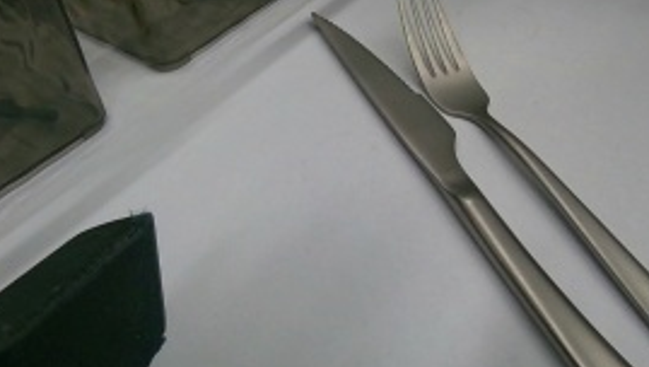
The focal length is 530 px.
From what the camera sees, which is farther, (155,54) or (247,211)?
(155,54)

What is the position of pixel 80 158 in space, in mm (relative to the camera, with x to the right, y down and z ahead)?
(-88, -9, 197)

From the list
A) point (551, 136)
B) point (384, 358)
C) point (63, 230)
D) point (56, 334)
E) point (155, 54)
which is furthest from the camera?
point (155, 54)

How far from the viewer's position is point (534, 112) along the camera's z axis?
0.683 feet

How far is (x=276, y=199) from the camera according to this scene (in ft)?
0.593

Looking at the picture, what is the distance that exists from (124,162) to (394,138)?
99 millimetres

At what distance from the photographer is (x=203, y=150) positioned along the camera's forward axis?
0.649 ft

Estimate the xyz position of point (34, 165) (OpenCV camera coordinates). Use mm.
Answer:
(-101, -6, 191)

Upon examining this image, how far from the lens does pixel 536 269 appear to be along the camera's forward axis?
0.152 m

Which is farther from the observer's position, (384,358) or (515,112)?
(515,112)

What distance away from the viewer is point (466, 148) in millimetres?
194

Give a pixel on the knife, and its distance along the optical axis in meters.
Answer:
(478, 211), 0.167 meters

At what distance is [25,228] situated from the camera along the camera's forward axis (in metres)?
0.176

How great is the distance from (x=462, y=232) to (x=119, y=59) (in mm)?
166

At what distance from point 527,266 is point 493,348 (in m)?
0.027

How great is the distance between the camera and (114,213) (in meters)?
0.179

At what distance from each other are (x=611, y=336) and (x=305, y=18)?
0.627 feet

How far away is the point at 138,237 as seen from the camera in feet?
0.273
